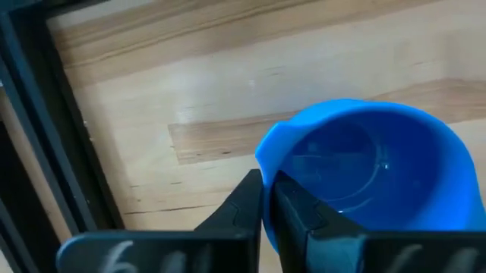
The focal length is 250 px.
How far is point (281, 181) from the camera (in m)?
0.091
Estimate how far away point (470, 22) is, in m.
0.109
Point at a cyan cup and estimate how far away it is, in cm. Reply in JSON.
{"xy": [375, 156], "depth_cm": 12.0}
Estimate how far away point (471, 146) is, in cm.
12.4
